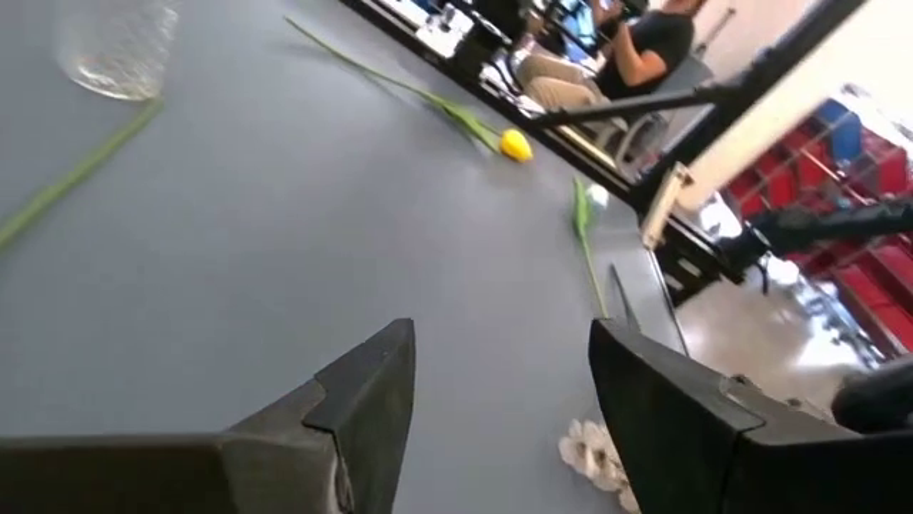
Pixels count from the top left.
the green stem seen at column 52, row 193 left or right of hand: Left
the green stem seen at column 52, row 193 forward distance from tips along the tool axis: 13.4cm
